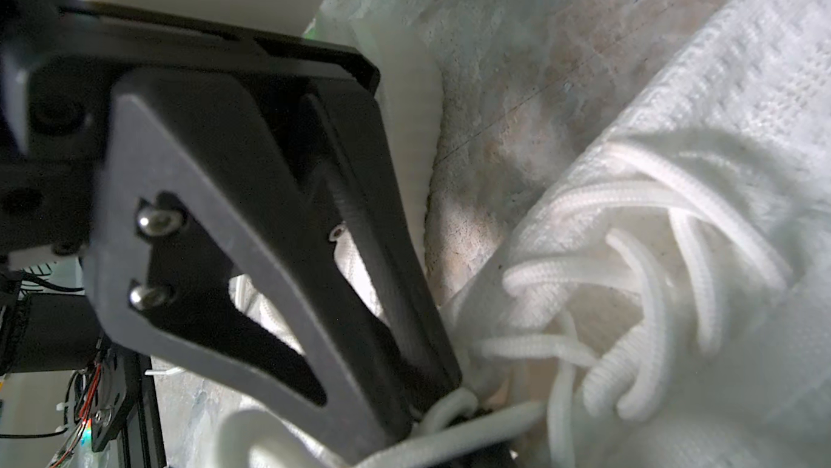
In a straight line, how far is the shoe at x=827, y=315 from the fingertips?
Estimated at 0.076 meters.
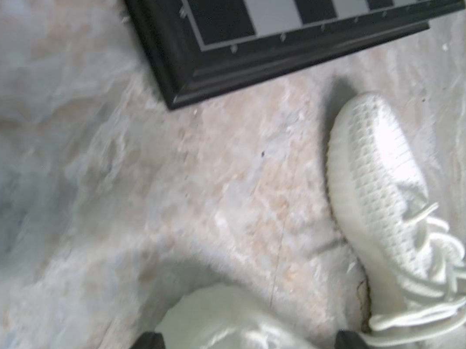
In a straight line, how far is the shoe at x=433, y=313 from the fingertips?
Estimated at 0.153 meters.
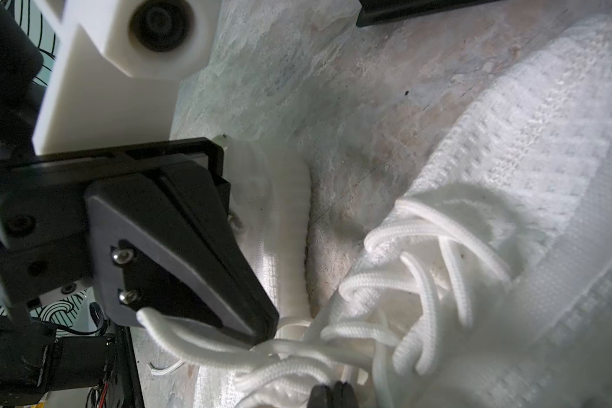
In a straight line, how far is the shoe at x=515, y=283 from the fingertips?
Estimated at 0.069 meters.
